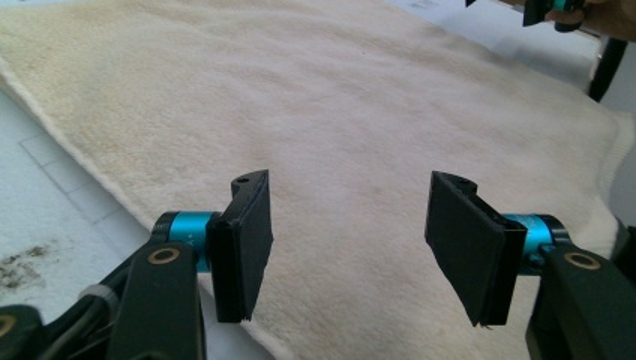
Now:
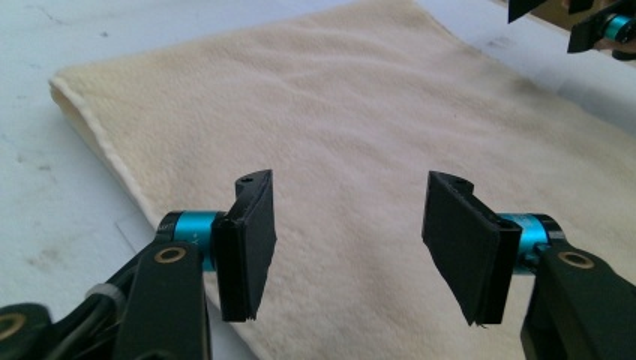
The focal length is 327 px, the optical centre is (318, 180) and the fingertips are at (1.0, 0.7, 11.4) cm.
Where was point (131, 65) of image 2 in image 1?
[39, 12]
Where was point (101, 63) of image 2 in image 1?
[7, 11]
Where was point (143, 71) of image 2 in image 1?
[53, 18]
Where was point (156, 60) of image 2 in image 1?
[68, 11]
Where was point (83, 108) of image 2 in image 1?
out of view
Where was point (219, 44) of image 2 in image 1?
[135, 0]
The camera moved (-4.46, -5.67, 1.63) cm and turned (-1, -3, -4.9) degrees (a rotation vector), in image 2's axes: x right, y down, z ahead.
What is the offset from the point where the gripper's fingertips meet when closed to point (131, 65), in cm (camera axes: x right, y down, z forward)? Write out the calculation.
Same point in image 1: (39, 12)
Lens distortion: small
With the camera's turn undone = (39, 12) rotated by (1, 3, 4.9) degrees = (80, -10)
Disparity in y = -10 − 65 = -75 px
Pixels from centre = -10 − 180 = -190 px
Depth = (focal length × move down − pixels from centre × move ahead) / disparity = (327 × (-5.67) − (-190) × 1.63) / (-75) = (-1854.09 − (-309.7)) / (-75) = -1544.39 / (-75) = 20.6 cm
Right of the camera ≈ -12.0 cm
Down from the camera ≈ -7.3 cm
Offset = (right, down, depth) − fingertips = (-12.0, -7.3, 20.6) − (1.0, 0.7, 11.4) = (-13.0, -8.0, 9.2) cm
Between the fingers? no
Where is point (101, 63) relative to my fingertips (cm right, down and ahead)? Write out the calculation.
Same point in image 1: (7, 11)
Lens distortion: small
With the camera's turn undone = (7, 11) rotated by (1, 3, 4.9) degrees = (50, -13)
Disparity in y = -13 − 63 = -76 px
Pixels from centre = -13 − 180 = -193 px
Depth = (focal length × move down − pixels from centre × move ahead) / disparity = (327 × (-5.67) − (-193) × 1.63) / (-76) = (-1854.09 − (-314.59)) / (-76) = -1539.5 / (-76) = 20.3 cm
Right of the camera = (x − centre x) × depth / focal length = (101 − 318) × 20.3 / 327 = -13.5 cm
Down from the camera = (y − centre y) × depth / focal length = (63 − 180) × 20.3 / 327 = -7.3 cm
Offset = (right, down, depth) − fingertips = (-13.5, -7.3, 20.3) − (1.0, 0.7, 11.4) = (-14.5, -8.0, 8.9) cm
Between the fingers? no
